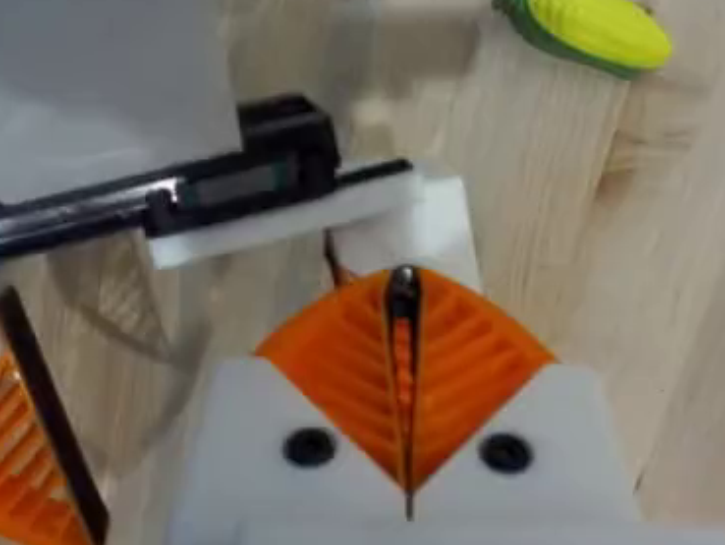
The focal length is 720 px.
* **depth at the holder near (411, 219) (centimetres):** 20.1
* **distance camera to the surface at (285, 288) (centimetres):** 38.9
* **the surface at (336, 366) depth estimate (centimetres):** 14.8
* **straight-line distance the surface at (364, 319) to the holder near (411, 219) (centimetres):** 4.9
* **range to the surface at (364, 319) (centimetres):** 16.2
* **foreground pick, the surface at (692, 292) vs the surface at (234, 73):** surface at (234, 73)
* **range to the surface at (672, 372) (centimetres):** 43.2
